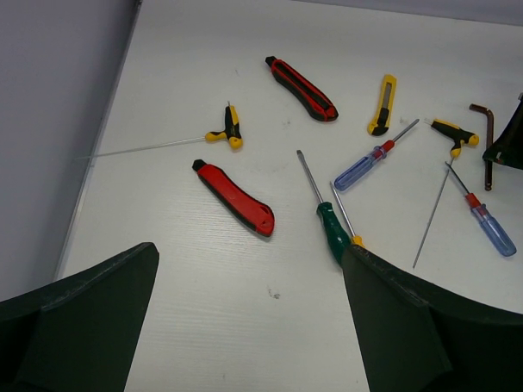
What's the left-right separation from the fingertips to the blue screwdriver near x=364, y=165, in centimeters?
15.7 centimeters right
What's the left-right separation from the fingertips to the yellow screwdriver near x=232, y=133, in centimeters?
4.2 centimeters left
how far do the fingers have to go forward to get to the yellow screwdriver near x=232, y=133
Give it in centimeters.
33.6 centimeters
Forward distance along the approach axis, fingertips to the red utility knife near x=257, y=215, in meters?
0.208 meters
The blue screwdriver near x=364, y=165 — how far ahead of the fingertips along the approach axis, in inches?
11.6 inches
